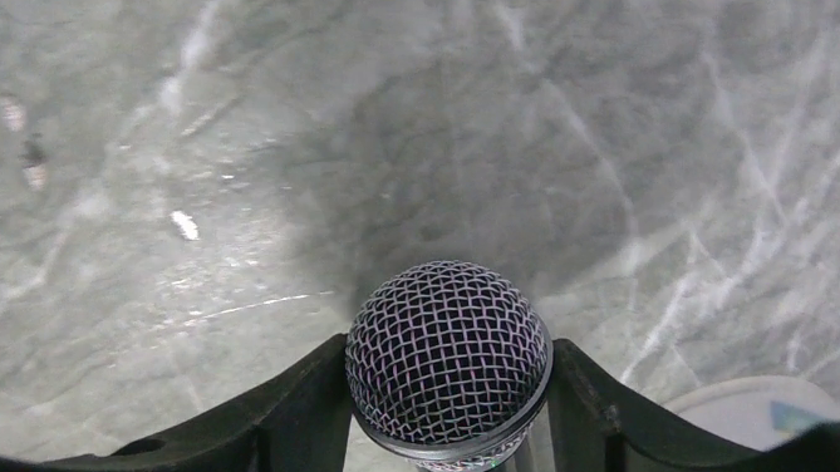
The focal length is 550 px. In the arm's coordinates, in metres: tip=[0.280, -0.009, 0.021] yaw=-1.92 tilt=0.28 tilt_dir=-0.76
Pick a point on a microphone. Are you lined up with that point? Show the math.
Microphone: pixel (448, 339)
Where the gripper would land: (454, 348)
Gap right in the image: about -0.002 m
Gap up in the image: about 0.018 m
Image right, in the arm's axes = (cos(yaw), sin(yaw)) = (cos(-1.92), sin(-1.92)) = (-0.342, -0.940)
Image up, in the arm's axes = (-sin(yaw), cos(yaw)) = (0.940, -0.342)
Move = gap right * image right + gap up * image up = -0.002 * (-0.342, -0.940) + 0.018 * (0.940, -0.342) = (0.018, -0.004) m
Target = tip + move = (0.280, -0.009) + (0.018, -0.004) = (0.298, -0.013) m
Distance to move = sqrt(0.018^2 + (-0.004)^2) = 0.018 m
Lined up (within 0.02 m)? 0.018 < 0.02, so yes
